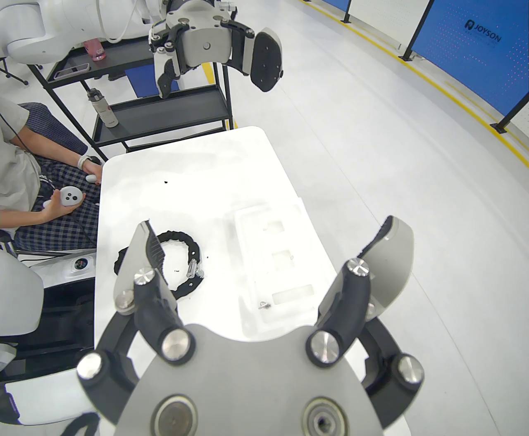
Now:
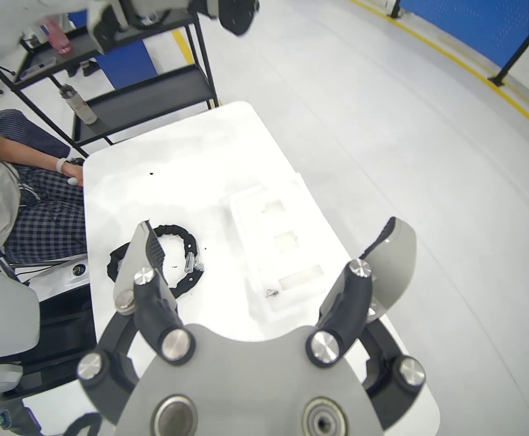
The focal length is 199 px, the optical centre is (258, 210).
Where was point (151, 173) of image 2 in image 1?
[165, 182]
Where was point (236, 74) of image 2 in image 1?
[252, 97]
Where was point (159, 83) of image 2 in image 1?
[180, 98]
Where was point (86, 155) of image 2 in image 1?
[104, 156]
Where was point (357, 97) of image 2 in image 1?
[363, 130]
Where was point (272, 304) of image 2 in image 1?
[264, 316]
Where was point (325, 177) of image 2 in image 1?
[326, 202]
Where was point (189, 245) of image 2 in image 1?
[193, 252]
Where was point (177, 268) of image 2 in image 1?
[179, 273]
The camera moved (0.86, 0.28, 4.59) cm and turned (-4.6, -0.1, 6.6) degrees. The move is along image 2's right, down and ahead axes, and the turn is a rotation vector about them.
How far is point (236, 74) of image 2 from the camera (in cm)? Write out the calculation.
Match in image 1: (252, 97)
Lens distortion: small
Corrected for the turn = (252, 97) rotated by (4.6, 0.1, -6.6) degrees = (237, 76)
Parallax in y = 76 - 74 = 2 px, too small to triangulate
Estimated depth ≈ 177.6 cm
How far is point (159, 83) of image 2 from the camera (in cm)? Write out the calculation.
Match in image 1: (180, 98)
Lens distortion: too large to triangulate
Estimated depth ≈ 109.9 cm
